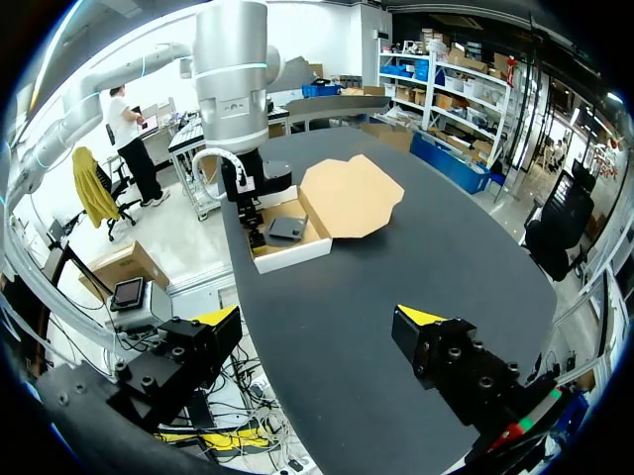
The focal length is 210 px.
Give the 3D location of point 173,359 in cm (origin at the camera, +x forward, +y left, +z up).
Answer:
(5.0, 5.0, -4.2)

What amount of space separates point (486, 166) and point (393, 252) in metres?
2.523

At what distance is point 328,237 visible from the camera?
39.7cm

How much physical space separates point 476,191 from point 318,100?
201.8 centimetres

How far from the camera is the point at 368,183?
439 mm

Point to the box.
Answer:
(288,242)

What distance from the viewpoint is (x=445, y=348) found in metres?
0.060

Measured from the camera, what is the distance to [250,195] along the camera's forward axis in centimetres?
32.9

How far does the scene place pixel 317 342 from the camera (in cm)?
28.5

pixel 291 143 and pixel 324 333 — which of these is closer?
pixel 324 333

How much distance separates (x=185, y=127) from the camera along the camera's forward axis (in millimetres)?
1377

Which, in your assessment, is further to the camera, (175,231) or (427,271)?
(175,231)

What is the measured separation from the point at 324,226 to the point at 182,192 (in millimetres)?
2398

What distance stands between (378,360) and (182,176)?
1671mm

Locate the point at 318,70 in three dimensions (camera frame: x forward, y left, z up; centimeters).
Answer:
(272.6, 1.6, 286.4)

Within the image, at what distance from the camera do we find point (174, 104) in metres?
2.048

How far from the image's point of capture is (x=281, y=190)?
361 millimetres

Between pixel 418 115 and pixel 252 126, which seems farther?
pixel 418 115
